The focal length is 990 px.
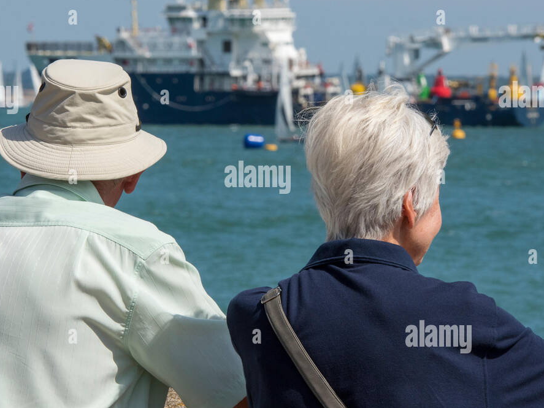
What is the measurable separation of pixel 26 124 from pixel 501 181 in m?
37.0

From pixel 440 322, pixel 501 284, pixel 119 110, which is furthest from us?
pixel 501 284

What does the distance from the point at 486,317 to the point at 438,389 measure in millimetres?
123

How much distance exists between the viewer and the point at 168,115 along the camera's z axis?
210ft

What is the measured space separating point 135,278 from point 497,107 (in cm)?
6430

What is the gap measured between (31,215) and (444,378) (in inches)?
27.0

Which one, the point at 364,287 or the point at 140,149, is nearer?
the point at 364,287

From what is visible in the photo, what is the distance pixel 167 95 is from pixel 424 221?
5908cm

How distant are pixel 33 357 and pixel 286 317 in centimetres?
40

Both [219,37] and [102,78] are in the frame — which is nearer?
[102,78]

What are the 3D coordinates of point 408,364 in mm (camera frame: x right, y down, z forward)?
(194, 227, 1408)

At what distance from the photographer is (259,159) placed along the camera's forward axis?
139ft

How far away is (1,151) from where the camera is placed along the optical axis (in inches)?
67.2

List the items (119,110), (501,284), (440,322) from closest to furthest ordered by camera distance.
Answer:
1. (440,322)
2. (119,110)
3. (501,284)

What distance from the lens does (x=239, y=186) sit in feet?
116

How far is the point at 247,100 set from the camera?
61030mm

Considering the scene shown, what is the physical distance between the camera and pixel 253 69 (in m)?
62.9

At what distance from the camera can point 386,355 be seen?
141 centimetres

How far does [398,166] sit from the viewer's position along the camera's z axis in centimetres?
150

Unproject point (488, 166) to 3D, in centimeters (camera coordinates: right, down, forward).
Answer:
(947, -164, 4346)

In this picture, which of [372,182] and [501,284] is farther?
[501,284]

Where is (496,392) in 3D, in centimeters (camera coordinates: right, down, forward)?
(32, 27, 142)

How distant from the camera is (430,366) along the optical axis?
1404 mm
